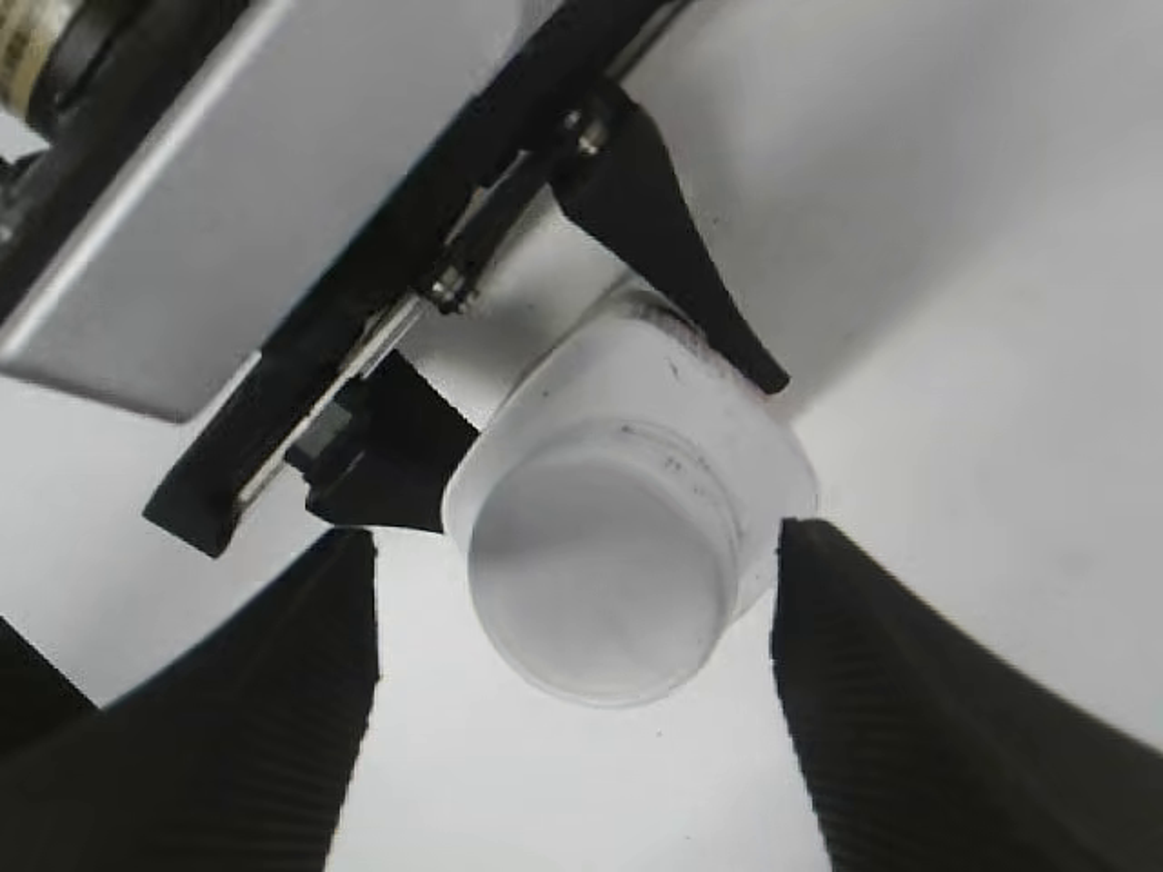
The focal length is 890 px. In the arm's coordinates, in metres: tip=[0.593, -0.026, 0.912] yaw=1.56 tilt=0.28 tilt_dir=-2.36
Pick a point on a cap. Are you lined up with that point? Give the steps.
Cap: pixel (607, 565)
Spot straight below the gripper: (584, 573)
Gap right in the picture ≈ 0.003 m
Gap up in the picture ≈ 0.002 m
Picture right, in the arm's axes = (cos(yaw), sin(yaw)) = (cos(1.56), sin(1.56)) = (0.011, 1.000)
Picture up, in the arm's axes = (-sin(yaw), cos(yaw)) = (-1.000, 0.011)
Move = gap right × picture right + gap up × picture up = 0.003 × (0.011, 1.000) + 0.002 × (-1.000, 0.011) = (-0.002, 0.003) m
Target = tip + move = (0.593, -0.026) + (-0.002, 0.003) = (0.591, -0.023) m
Length of the move = √((-0.002)² + 0.003²) = 0.004 m
Lined up (within 0.02 m)? 0.004 < 0.02, so yes
